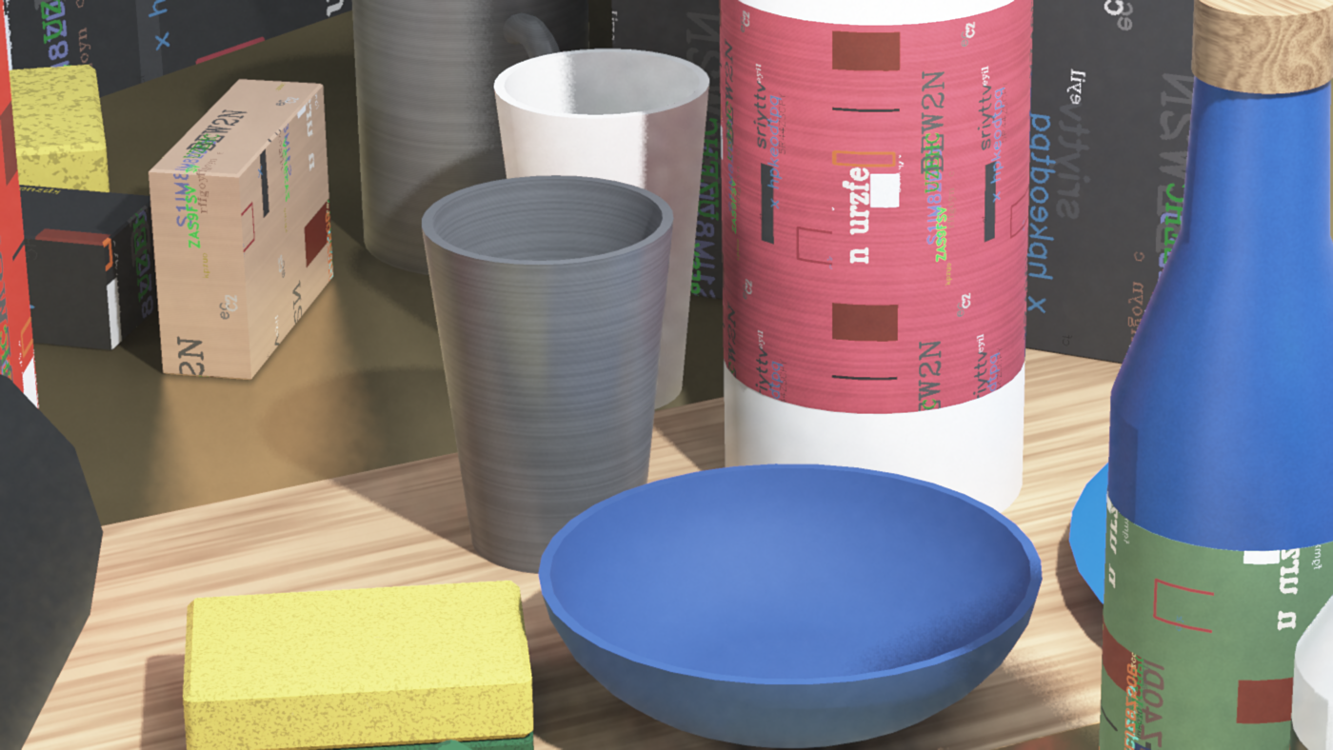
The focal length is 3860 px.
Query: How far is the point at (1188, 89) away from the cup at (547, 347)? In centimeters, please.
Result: Approximately 24.1 centimeters
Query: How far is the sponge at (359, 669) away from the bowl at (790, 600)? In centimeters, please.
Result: Approximately 13.4 centimeters
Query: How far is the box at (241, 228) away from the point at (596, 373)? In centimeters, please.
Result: Approximately 18.6 centimeters
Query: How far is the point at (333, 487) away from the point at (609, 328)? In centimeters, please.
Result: Approximately 13.0 centimeters
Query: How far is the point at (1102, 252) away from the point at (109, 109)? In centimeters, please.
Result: Approximately 43.7 centimeters
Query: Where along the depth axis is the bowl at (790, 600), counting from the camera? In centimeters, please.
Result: Approximately 105.6 centimeters
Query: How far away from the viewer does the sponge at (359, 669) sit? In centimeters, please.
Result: Approximately 98.4 centimeters
